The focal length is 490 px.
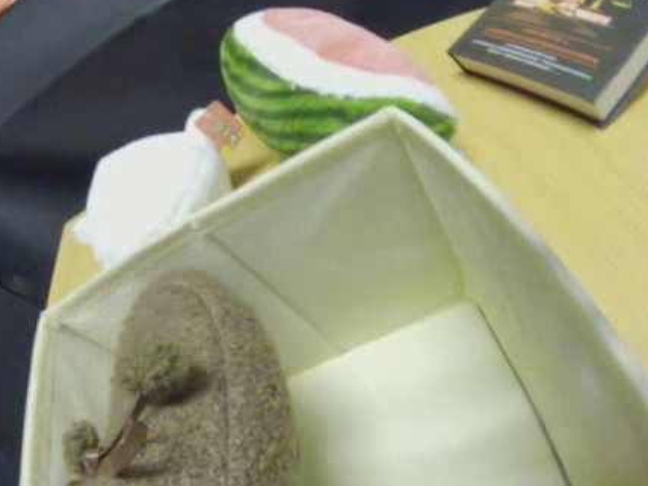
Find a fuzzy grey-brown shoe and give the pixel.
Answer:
[212, 420]

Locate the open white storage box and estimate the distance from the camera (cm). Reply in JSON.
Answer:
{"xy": [574, 302], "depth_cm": 11.3}

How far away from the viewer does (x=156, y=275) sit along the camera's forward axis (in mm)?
213

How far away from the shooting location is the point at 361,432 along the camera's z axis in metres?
0.256

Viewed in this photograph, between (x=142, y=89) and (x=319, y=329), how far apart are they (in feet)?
1.781

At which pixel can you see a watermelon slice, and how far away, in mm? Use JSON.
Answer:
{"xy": [330, 76], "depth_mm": 334}

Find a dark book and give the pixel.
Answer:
(579, 20)

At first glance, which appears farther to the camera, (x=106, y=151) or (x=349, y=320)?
(x=106, y=151)

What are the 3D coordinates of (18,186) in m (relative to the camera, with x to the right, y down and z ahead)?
(-0.483, -0.131, 0.676)

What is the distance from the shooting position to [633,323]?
0.242 m

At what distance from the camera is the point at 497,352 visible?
25.4 centimetres

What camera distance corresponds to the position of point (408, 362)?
276mm

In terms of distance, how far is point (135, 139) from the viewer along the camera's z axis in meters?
0.687

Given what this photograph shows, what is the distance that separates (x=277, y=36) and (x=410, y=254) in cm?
25.4

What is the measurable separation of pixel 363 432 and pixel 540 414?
3.99 inches

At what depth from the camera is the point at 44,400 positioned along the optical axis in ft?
0.571

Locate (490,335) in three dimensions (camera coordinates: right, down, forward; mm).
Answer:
(96, 57, 264)

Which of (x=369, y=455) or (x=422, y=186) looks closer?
(x=422, y=186)

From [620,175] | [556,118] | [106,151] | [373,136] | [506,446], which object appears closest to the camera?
[373,136]

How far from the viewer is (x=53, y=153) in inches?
25.98

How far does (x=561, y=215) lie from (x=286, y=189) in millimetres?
218
